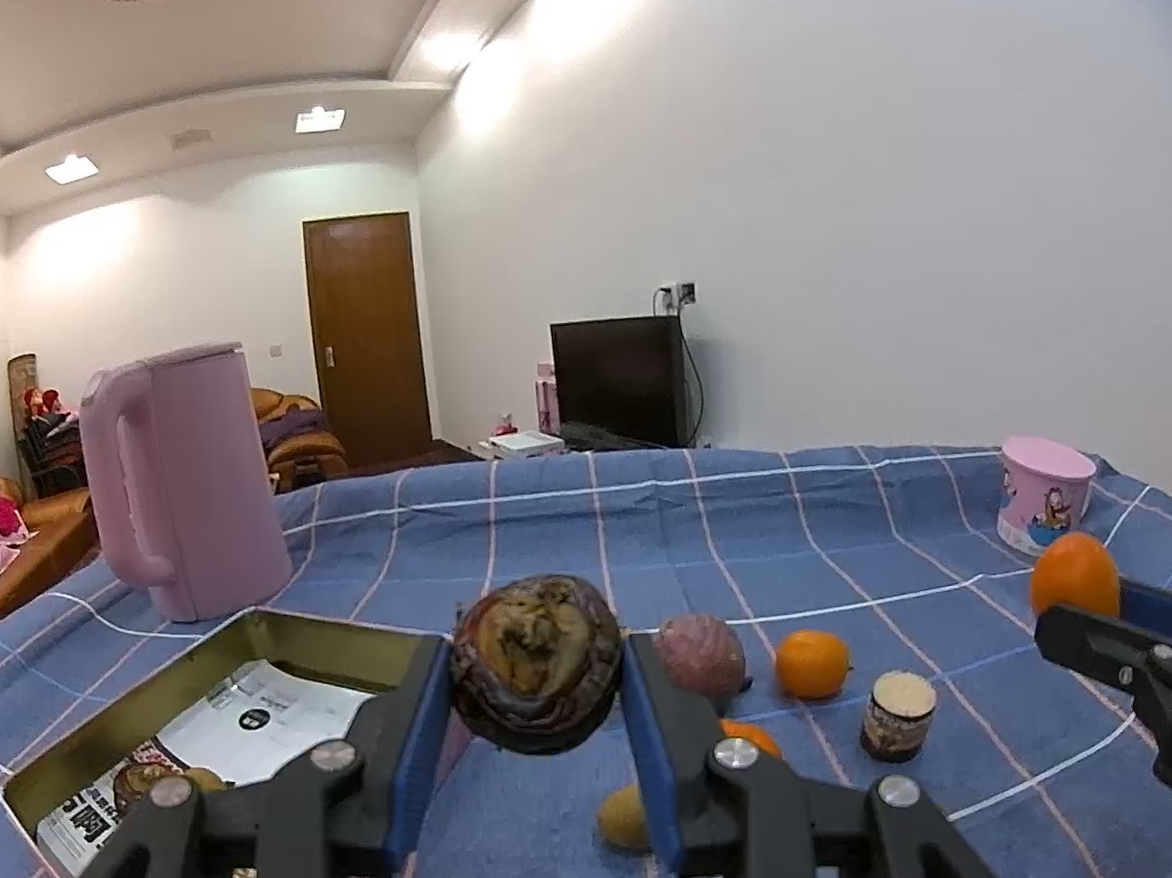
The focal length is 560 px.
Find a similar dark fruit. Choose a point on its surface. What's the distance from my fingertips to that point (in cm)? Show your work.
Where the fingertips would meet: at (534, 654), depth ≈ 13.1 cm
Similar dark fruit: at (538, 648), depth ≈ 10.9 cm
Forward = object depth − fingertip depth = 10.9 − 13.1 = -2.2 cm
Right of the fingertips ≈ 0.1 cm
Down from the fingertips ≈ -0.7 cm
Total distance = √(forward² + right² + down²) = √((-2.2)² + 0.1² + (-0.7)²) = 2.3 cm
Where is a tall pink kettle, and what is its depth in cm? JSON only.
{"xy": [190, 530], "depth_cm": 37.2}
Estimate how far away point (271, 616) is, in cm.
29.6
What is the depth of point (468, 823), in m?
0.199
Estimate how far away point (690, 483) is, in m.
0.469
